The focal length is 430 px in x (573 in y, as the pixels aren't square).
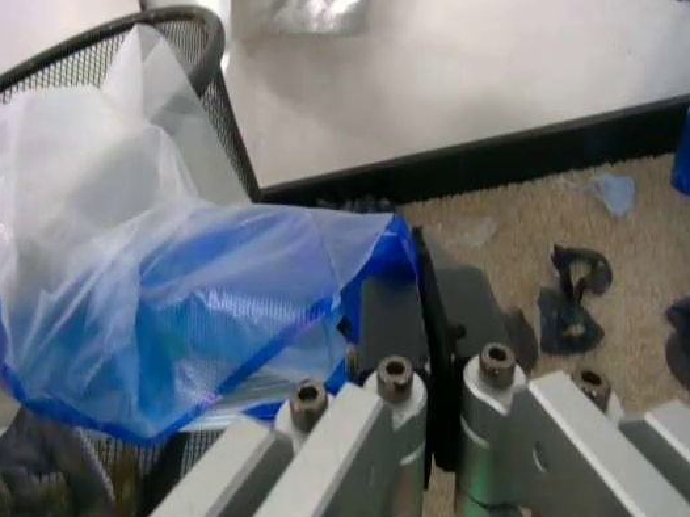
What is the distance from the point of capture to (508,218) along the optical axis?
62.8 centimetres

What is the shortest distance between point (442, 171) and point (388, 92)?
130mm

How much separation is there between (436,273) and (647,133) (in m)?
0.61

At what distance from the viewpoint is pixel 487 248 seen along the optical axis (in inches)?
24.21

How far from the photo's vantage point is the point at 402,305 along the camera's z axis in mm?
119

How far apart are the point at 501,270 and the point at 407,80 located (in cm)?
23.7

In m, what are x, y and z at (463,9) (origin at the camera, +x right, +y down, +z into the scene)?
(0.142, -0.222, 0.497)

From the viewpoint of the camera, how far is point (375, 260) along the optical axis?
0.14 metres

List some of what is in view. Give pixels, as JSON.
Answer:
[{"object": "garbage bag", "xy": [152, 316]}, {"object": "trash bin", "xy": [218, 82]}]

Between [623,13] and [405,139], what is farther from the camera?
[405,139]

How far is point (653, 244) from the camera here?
1.760 feet

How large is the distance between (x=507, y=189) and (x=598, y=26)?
0.682 feet

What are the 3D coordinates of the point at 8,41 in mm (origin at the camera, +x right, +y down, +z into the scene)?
(-431, -209, 569)

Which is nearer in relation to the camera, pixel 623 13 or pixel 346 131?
pixel 623 13

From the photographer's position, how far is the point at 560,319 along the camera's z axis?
0.54 meters

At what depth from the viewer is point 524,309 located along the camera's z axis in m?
0.56

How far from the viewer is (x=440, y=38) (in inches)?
20.47
